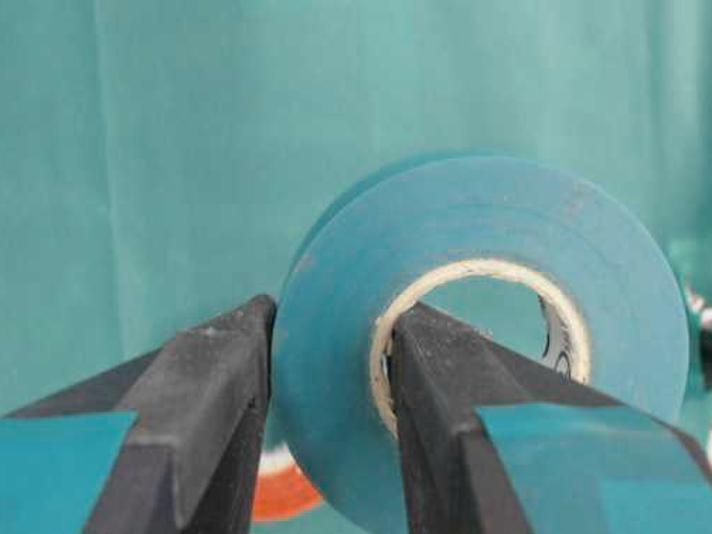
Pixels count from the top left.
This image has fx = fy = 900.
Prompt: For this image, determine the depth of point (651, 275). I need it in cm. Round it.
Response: 13 centimetres

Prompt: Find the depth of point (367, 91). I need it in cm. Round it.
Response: 34 centimetres

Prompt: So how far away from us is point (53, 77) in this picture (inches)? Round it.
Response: 13 inches

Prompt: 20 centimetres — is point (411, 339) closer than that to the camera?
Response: yes

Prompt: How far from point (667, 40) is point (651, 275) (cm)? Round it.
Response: 25 centimetres

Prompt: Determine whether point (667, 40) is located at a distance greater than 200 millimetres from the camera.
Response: yes

